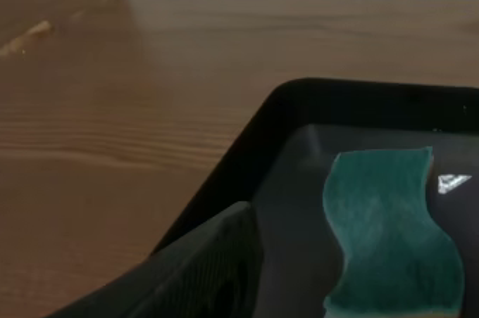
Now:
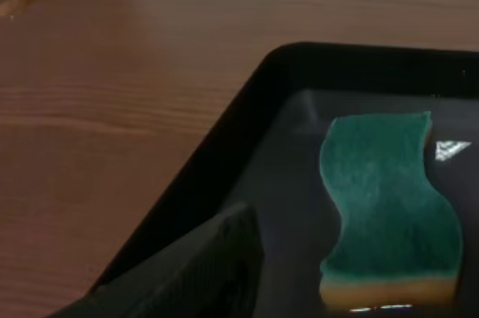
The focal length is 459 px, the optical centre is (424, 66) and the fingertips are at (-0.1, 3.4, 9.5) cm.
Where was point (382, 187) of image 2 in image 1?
[385, 222]
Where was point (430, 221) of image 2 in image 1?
[432, 257]
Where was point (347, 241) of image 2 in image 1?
[350, 276]
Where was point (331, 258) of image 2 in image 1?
[335, 294]
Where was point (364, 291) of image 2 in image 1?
out of view
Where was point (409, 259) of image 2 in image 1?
[411, 295]
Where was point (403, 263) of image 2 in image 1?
[405, 300]
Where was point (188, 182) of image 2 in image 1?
[194, 216]
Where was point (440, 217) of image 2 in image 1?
[441, 253]
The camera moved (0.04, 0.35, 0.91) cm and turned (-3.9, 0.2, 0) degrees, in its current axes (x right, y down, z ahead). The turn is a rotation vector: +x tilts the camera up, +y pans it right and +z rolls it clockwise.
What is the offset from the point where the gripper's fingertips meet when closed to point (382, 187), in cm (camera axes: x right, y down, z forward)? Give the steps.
Same point in image 1: (385, 222)
Lens distortion: small
Without the rotation = (385, 222) rotated by (3.9, -0.2, 0) degrees = (384, 188)
Disparity in x = 384 - 382 = 2 px, too small to triangulate
Depth by eye ~ 25.7 cm
Right of the camera = (x - centre x) * depth / focal length = (382 - 424) * 25.7 / 459 = -2.4 cm
Down from the camera = (y - centre y) * depth / focal length = (187 - 66) * 25.7 / 459 = 6.8 cm
Offset = (right, down, depth) - fingertips = (-2.4, 6.8, 25.7) - (-0.1, 3.4, 9.5) = (-2.3, 3.4, 16.2) cm
Would the fingertips close on that exact spot? no
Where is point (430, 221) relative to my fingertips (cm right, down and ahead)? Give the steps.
Same point in image 1: (432, 257)
Lens distortion: small
Without the rotation = (432, 257) rotated by (3.9, -0.2, 0) degrees = (430, 221)
Disparity in x = 430 - 430 = 0 px, too small to triangulate
Depth by eye ~ 23.9 cm
Right of the camera = (x - centre x) * depth / focal length = (430 - 424) * 23.9 / 459 = 0.3 cm
Down from the camera = (y - centre y) * depth / focal length = (221 - 66) * 23.9 / 459 = 8.1 cm
Offset = (right, down, depth) - fingertips = (0.3, 8.1, 23.9) - (-0.1, 3.4, 9.5) = (0.4, 4.7, 14.4) cm
Would the fingertips close on that exact spot? no
